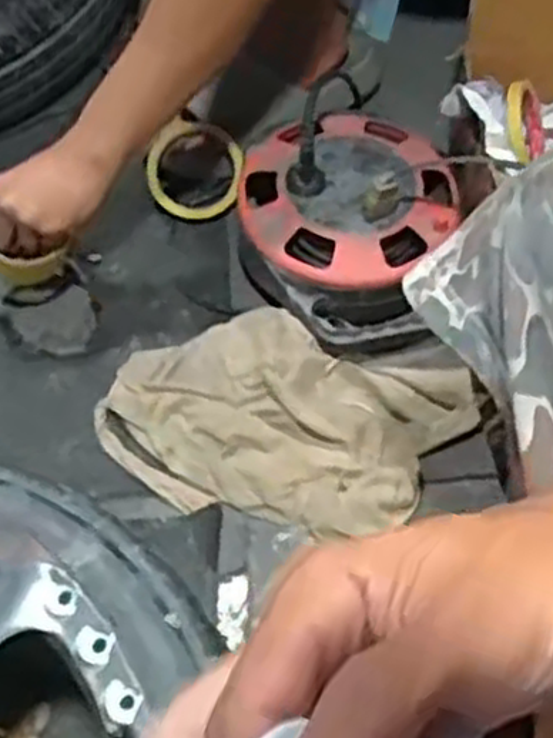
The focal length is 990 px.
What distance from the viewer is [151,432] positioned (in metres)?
0.860

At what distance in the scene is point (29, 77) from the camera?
103.1cm

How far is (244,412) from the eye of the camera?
0.846 meters

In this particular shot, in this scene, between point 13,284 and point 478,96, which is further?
point 13,284

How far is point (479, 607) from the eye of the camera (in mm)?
247

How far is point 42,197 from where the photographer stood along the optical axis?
826mm

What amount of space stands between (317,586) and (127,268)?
2.465 ft

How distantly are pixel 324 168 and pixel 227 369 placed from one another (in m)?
0.209

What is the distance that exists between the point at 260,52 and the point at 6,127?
0.925ft

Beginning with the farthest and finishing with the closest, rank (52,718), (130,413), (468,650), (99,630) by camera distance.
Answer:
(130,413) > (52,718) > (99,630) > (468,650)

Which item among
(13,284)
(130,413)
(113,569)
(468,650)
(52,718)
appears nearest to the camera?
(468,650)

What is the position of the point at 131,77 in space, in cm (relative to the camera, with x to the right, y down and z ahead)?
(-11.6, -23.2, 78.4)

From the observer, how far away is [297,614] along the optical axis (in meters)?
0.253

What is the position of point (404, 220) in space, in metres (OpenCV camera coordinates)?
(0.117, -0.136, 0.895)

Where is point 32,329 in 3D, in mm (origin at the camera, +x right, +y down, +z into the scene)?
(-227, -38, 944)

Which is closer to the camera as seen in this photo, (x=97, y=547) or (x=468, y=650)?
(x=468, y=650)

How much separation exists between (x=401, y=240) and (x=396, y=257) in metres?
0.016

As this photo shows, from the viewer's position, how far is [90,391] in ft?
2.960

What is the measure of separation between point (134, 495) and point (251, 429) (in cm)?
11.1

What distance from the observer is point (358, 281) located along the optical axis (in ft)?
2.836

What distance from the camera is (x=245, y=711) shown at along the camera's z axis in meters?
0.235

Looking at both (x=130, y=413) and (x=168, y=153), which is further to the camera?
(x=168, y=153)

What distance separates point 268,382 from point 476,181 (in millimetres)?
267
